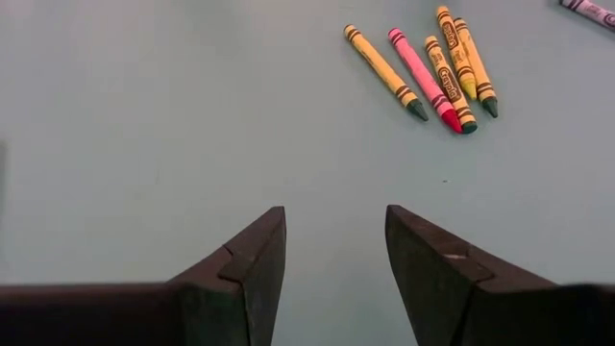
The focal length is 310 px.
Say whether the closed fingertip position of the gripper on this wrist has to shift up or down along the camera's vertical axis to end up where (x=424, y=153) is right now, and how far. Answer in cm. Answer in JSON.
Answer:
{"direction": "up", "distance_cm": 2.8}

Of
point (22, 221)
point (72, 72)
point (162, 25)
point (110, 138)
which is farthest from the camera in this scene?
point (162, 25)

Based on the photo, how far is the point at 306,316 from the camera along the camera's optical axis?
0.124 metres

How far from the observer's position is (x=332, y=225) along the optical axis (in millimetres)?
146

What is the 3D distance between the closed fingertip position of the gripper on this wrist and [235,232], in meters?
0.055

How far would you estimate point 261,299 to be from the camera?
71 millimetres

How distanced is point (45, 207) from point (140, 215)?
47 mm

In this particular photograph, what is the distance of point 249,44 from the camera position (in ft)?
0.702

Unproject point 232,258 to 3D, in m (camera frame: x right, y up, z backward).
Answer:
(-0.016, -0.019, -0.068)

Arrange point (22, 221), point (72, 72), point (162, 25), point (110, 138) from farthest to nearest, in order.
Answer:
point (162, 25), point (72, 72), point (110, 138), point (22, 221)

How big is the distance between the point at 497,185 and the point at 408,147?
0.048 metres

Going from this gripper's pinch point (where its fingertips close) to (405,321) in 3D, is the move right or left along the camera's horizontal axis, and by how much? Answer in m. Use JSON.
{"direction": "right", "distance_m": 0.029}

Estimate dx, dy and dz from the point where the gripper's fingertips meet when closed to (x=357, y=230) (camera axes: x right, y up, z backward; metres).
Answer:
(0.014, -0.009, -0.035)

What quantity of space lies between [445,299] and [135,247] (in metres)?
0.128

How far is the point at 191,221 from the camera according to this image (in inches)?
5.72

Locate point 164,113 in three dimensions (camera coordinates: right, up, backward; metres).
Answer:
(-0.082, 0.034, -0.180)

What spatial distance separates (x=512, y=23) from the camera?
0.236m

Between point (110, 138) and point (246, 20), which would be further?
point (246, 20)

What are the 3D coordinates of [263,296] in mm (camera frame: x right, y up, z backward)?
(-10, -29, -72)

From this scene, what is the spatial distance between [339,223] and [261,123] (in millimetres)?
73

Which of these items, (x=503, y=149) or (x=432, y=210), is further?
(x=503, y=149)

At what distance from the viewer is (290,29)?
0.735 ft

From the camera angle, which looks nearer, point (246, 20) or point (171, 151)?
point (171, 151)

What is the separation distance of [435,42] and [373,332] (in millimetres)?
183

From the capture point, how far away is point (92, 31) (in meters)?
0.219

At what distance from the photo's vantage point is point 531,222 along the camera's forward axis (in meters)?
0.148

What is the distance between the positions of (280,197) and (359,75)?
0.100 metres
